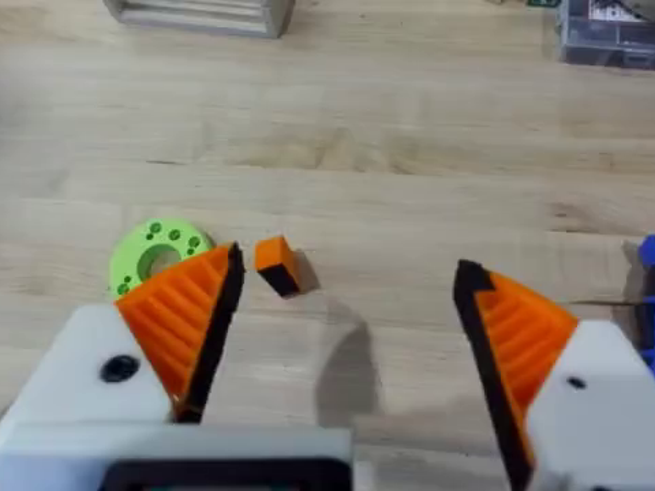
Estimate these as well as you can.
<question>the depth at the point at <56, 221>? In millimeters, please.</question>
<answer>The depth is 469 mm.</answer>
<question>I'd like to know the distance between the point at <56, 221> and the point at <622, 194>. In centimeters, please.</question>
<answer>Roughly 50.4 cm.</answer>
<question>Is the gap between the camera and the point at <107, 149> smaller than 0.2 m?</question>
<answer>No</answer>
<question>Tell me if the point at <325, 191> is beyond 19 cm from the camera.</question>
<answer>Yes</answer>
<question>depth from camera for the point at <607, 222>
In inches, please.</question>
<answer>16.0 in from the camera.</answer>
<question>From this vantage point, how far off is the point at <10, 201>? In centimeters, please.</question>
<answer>The camera is 48.2 cm from the point at <10, 201>.</answer>
